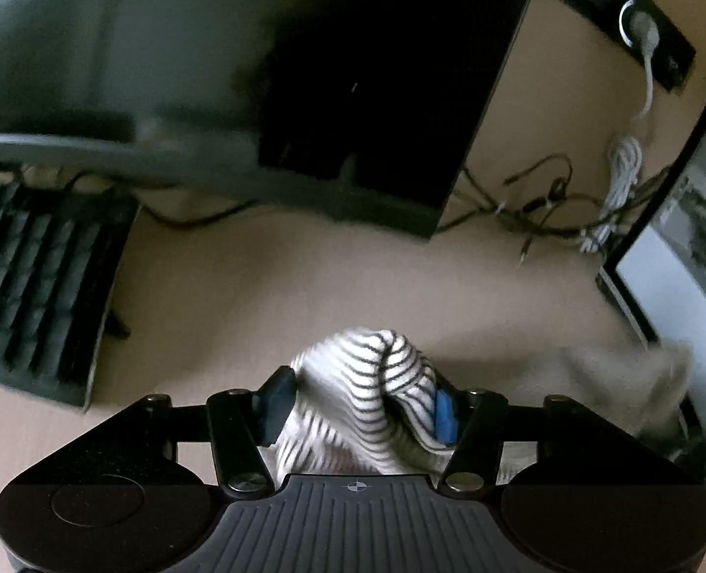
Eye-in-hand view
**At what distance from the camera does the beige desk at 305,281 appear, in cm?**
27.1 cm

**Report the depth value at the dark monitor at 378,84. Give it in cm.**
14.7 cm

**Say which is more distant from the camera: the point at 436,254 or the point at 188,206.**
the point at 436,254

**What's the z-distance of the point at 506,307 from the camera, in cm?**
32.7 cm

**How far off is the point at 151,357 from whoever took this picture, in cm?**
18.7 cm

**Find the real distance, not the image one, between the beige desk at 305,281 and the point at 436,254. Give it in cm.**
14.0 cm

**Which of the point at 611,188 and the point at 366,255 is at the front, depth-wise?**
the point at 366,255

